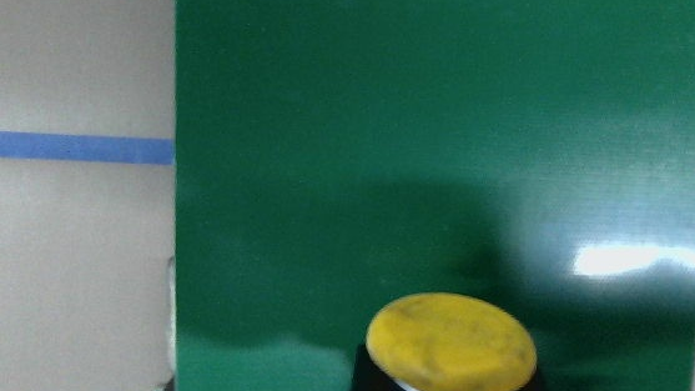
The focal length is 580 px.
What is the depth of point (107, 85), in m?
0.220
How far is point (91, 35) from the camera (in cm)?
21.7
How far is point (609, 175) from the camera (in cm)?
15.7
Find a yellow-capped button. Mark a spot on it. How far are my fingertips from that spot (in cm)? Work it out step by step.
Where the fingertips would meet: pixel (447, 373), depth ≈ 16.0 cm
Yellow-capped button: pixel (458, 350), depth ≈ 13.4 cm
Ahead = object depth - fingertip depth = 13.4 - 16.0 = -2.6 cm
Right of the fingertips ≈ 0.1 cm
Down from the fingertips ≈ -1.5 cm
Straight-line distance = sqrt(ahead^2 + right^2 + down^2) = sqrt((-2.6)^2 + 0.1^2 + (-1.5)^2) = 3.0 cm
